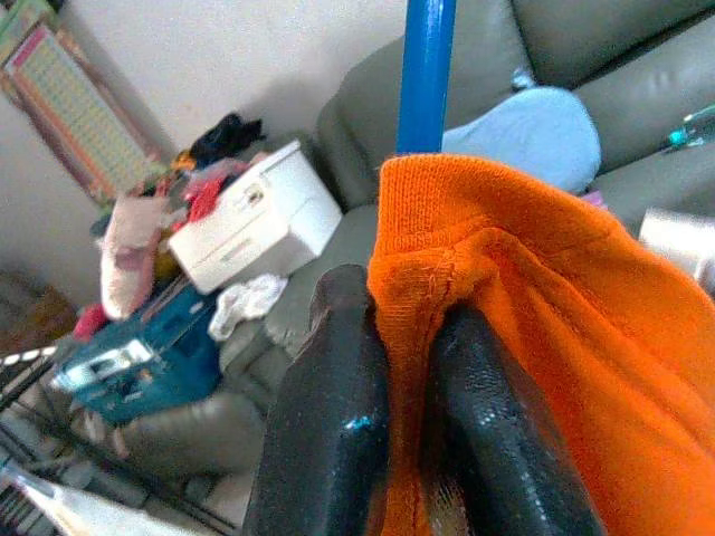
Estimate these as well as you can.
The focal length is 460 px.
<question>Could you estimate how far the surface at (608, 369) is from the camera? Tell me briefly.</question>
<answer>I'd estimate 0.091m.</answer>
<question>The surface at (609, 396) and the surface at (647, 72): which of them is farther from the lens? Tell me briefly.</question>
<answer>The surface at (647, 72) is deeper.</answer>
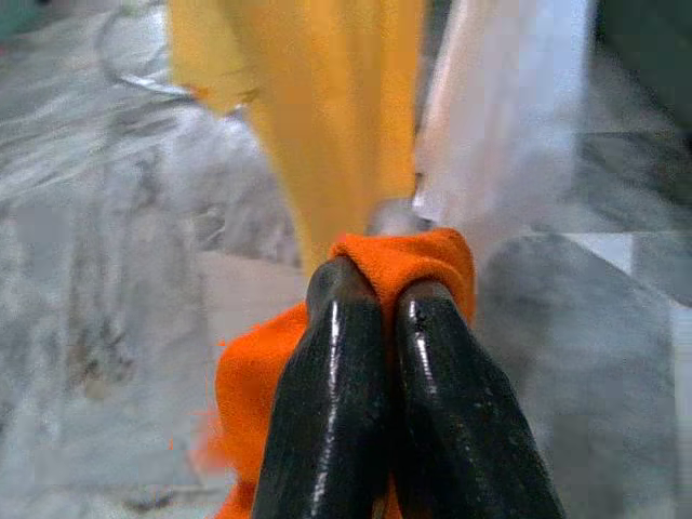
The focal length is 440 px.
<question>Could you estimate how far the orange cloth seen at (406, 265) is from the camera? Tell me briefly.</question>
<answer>I'd estimate 0.080m.</answer>
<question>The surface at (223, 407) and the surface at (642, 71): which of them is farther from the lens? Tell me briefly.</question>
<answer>The surface at (642, 71) is deeper.</answer>
